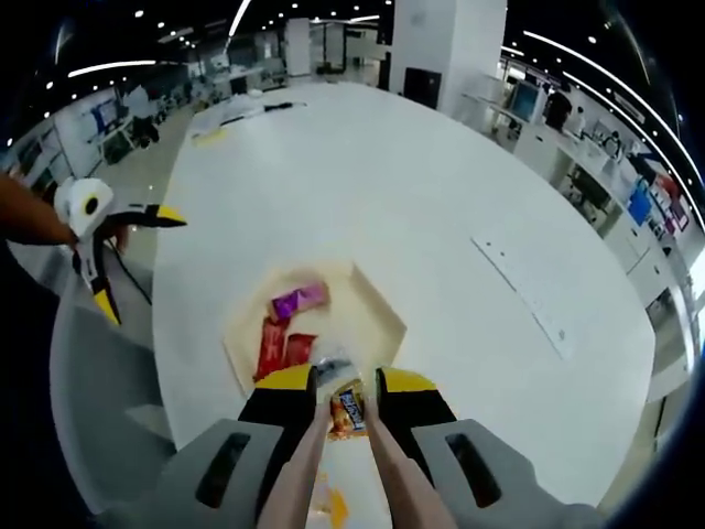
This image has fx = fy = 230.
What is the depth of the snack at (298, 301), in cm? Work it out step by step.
Real size: about 8.3 cm
Endpoints: (269, 312), (328, 290)
Size in the image = sqrt((328 - 269)^2 + (312 - 290)^2) = 63 px
Depth = focal length * real size / size in the image = 230 * 8.3 / 63 = 30.3 cm
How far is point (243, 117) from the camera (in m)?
0.816
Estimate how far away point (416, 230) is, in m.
0.405
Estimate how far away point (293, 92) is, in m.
1.155
